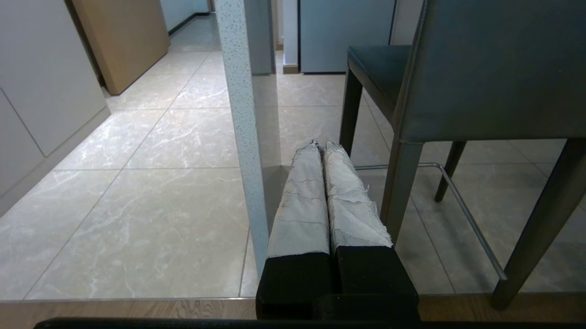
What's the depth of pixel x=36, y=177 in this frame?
It's 1.209 metres away.
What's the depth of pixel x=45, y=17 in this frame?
It's 1.274 metres away.
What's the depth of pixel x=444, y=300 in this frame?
It's 0.805 metres away.
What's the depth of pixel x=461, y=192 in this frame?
It's 1.153 metres away.
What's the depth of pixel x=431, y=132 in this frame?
It's 0.456 metres away.
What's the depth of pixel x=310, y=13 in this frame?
It's 1.932 metres away.
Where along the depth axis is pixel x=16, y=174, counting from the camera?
The camera is 1.126 metres from pixel x=16, y=174.
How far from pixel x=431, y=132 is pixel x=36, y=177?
Straight line: 1.473 metres.
